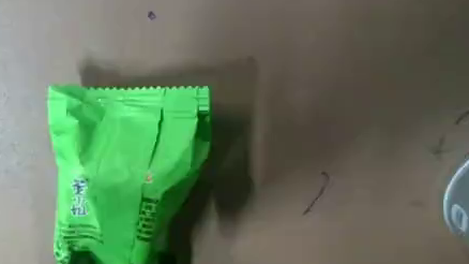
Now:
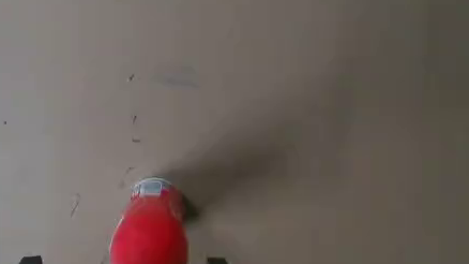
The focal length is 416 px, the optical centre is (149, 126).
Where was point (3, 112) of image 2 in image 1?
out of view
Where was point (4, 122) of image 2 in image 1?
[158, 17]
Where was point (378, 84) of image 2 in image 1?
out of view
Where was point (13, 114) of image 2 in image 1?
out of view
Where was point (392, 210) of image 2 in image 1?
out of view
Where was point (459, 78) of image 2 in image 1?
out of view
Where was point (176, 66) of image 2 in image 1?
out of view
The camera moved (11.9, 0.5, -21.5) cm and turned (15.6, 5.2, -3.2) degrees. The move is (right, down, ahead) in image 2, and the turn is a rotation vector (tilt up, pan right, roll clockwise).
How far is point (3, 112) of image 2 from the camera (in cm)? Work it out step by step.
Match in image 1: out of view, so can't triangulate
Estimated depth: about 36.9 cm
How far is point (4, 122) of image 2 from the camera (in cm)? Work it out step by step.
Match in image 1: (158, 17)
Lens distortion: small
Without the rotation = (158, 17) rotated by (-15.6, -5.2, 3.2) degrees = (123, 132)
Disparity in x = 123 - 4 = 119 px
Pixels from centre = 123 - 149 = -26 px
Depth = (focal length * move right - pixels from centre * move ahead) / disparity = (416 * 11.9 - (-26) * (-21.5)) / 119 = (4950.4 - 559) / 119 = 4391.4 / 119 = 36.9 cm
